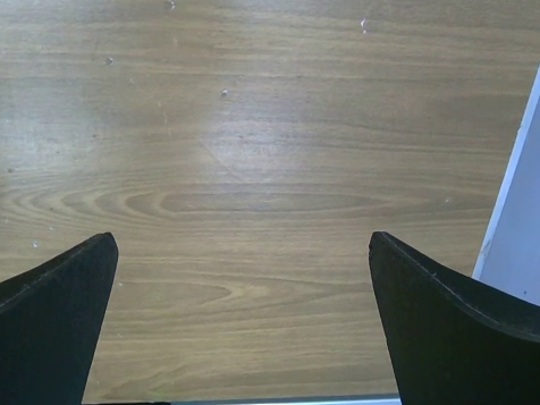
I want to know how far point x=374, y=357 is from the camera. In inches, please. 15.6
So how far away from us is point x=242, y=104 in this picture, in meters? 0.282
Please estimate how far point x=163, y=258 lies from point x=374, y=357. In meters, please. 0.207
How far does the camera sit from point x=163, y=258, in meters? 0.324
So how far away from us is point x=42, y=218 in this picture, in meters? 0.297
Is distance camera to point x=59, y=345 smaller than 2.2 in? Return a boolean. False
